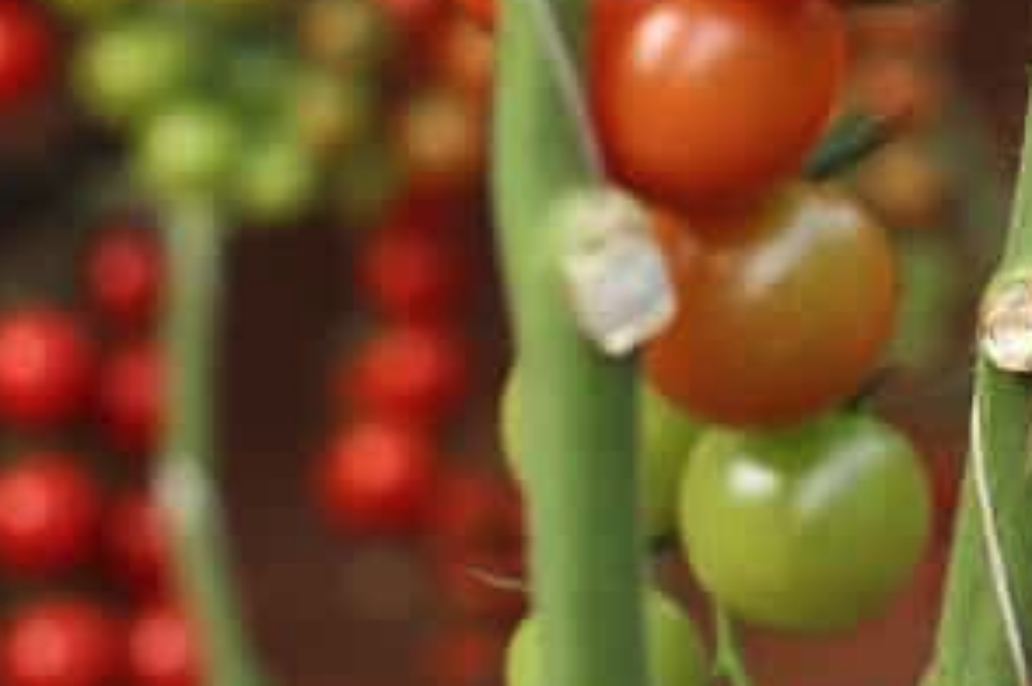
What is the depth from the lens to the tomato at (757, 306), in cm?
91.1
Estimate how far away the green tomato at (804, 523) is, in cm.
93.3
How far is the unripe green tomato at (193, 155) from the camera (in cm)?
149.6
